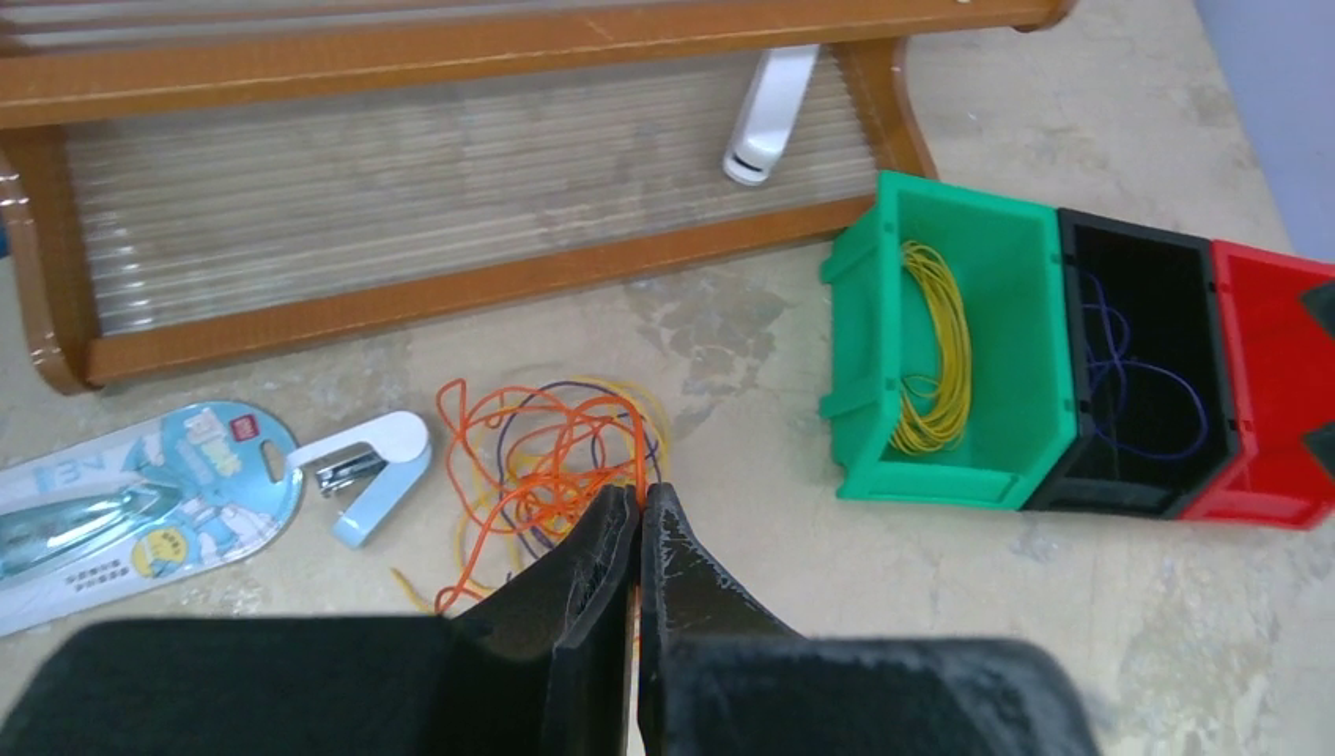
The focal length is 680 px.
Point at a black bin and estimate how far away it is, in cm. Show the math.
Pixel: (1146, 455)
Endpoints: (1127, 514), (1159, 231)
Span in pixels = √((1159 - 1127)² + (514 - 231)²) = 285 px
Actual span ≈ 18.1 cm
Depth = focal length · actual span / span in pixels = 680 · 18.1 / 285 = 43.2 cm
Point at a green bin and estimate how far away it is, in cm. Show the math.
Pixel: (994, 237)
Endpoints: (947, 502), (951, 185)
Span in pixels = √((951 - 947)² + (502 - 185)²) = 317 px
Actual span ≈ 18.4 cm
Depth = focal length · actual span / span in pixels = 680 · 18.4 / 317 = 39.5 cm
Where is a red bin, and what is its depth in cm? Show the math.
Pixel: (1272, 489)
Endpoints: (1257, 523), (1287, 256)
Span in pixels = √((1287 - 1257)² + (523 - 256)²) = 269 px
Actual span ≈ 18.2 cm
Depth = focal length · actual span / span in pixels = 680 · 18.2 / 269 = 46.0 cm
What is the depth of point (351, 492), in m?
0.345
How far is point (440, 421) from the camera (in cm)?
36.5
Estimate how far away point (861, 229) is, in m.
0.401
